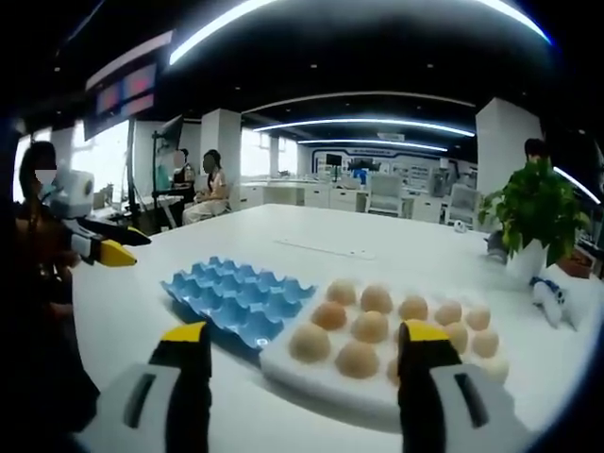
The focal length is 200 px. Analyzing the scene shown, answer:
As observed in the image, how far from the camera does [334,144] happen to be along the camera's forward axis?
5825mm

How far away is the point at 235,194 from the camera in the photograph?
3597 millimetres

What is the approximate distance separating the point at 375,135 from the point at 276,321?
6450 millimetres

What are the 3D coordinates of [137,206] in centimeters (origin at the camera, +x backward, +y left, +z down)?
(-65.6, 76.1, -12.6)

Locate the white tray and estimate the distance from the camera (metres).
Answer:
(330, 387), 0.136 metres

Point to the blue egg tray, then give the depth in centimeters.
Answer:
(236, 297), 25.1 centimeters

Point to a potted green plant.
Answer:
[538, 212]

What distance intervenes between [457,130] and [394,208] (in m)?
3.723

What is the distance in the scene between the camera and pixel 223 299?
24.9 centimetres

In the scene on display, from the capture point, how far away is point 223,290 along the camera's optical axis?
0.288 m

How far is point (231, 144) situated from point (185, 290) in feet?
14.985

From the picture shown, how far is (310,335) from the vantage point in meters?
0.175

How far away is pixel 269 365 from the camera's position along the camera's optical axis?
163mm

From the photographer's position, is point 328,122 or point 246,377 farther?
point 328,122

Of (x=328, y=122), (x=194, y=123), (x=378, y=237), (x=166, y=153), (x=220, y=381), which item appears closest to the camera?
(x=220, y=381)

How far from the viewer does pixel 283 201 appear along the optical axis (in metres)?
3.586

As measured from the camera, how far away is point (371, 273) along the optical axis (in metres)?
0.401

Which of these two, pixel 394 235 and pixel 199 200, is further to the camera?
pixel 199 200

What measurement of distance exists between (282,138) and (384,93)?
12.168 feet

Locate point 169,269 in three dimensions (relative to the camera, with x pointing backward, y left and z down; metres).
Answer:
(-0.376, 0.312, 0.082)
